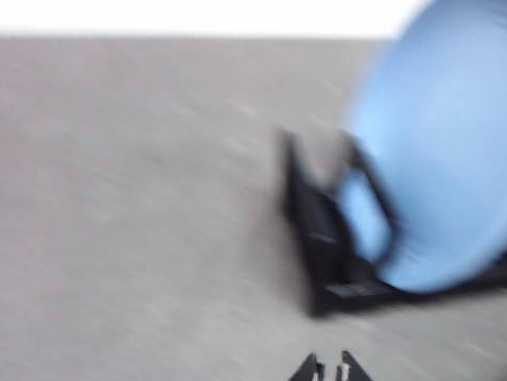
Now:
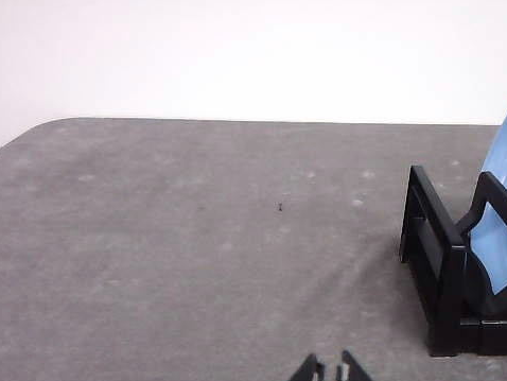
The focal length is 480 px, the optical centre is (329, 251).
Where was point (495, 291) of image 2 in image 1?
[368, 257]
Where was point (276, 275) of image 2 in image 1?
[160, 247]
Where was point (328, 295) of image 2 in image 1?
[215, 267]
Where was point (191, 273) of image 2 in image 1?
[67, 253]
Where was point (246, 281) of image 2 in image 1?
[129, 258]
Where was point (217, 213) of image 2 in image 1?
[88, 172]
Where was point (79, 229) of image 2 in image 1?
out of view
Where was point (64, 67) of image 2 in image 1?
out of view
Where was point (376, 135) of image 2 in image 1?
[256, 56]
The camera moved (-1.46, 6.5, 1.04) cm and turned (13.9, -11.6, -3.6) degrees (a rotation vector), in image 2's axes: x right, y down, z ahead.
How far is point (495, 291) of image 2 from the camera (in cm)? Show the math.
Same point in image 1: (368, 257)
Lens distortion: small
Corrected for the turn = (368, 257) rotated by (-13.9, 11.6, 3.6) degrees = (468, 385)
Parallax in y = 385 - 291 = 94 px
Pixels from centre = 385 - 251 = 134 px
Depth = (focal length * move down - pixels from centre * move ahead) / parallax = (480 * 6.5 - 134 * 1.04) / 94 = (3120 - 139.36) / 94 = 2980.64 / 94 = 31.7 cm
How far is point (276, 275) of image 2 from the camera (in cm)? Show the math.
Same point in image 1: (160, 247)
Lens distortion: small
Corrected for the turn = (160, 247) rotated by (-13.9, 11.6, 3.6) degrees = (258, 356)
Parallax in y = 356 - 275 = 81 px
Pixels from centre = 356 - 251 = 105 px
Depth = (focal length * move down - pixels from centre * move ahead) / parallax = (480 * 6.5 - 105 * 1.04) / 81 = (3120 - 109.2) / 81 = 3010.8 / 81 = 37.2 cm
